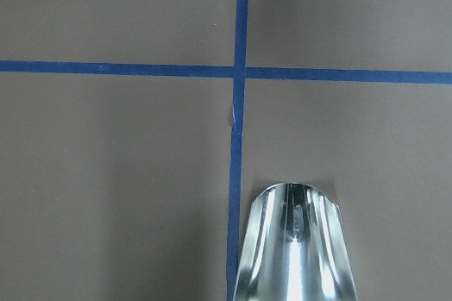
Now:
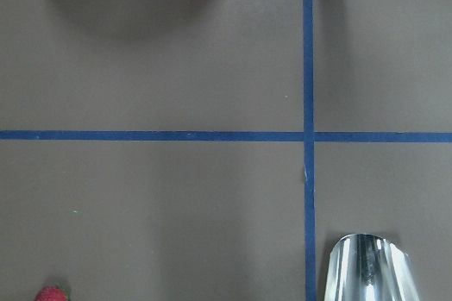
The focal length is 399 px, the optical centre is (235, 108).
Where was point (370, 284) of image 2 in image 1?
[295, 238]
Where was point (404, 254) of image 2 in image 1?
[336, 206]
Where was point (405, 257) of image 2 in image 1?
[336, 209]
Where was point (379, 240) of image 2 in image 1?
[309, 190]
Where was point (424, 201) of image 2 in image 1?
[365, 148]
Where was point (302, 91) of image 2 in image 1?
[233, 19]
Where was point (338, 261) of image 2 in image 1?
[261, 213]
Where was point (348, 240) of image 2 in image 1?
[273, 190]
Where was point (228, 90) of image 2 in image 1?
[147, 16]
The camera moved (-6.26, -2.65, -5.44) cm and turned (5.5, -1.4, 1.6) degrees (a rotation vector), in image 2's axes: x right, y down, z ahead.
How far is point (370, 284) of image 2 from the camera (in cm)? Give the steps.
Match in image 1: (295, 238)
Lens distortion: small
Without the rotation = (295, 238) rotated by (-5.5, 1.4, -1.6) degrees = (312, 281)
Parallax in x = 312 - 370 = -58 px
Pixels from centre = 312 - 235 = 77 px
Depth = (focal length · move right - pixels from centre · move ahead) / parallax = (399 · (-6.26) - 77 · (-5.44)) / (-58) = (-2497.74 - (-418.88)) / (-58) = -2078.86 / (-58) = 35.8 cm
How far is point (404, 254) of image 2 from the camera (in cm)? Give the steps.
Match in image 1: (336, 206)
Lens distortion: small
Without the rotation = (336, 206) rotated by (-5.5, 1.4, -1.6) degrees = (353, 245)
Parallax in x = 353 - 404 = -51 px
Pixels from centre = 353 - 235 = 118 px
Depth = (focal length · move right - pixels from centre · move ahead) / parallax = (399 · (-6.26) - 118 · (-5.44)) / (-51) = (-2497.74 - (-641.92)) / (-51) = -1855.82 / (-51) = 36.4 cm
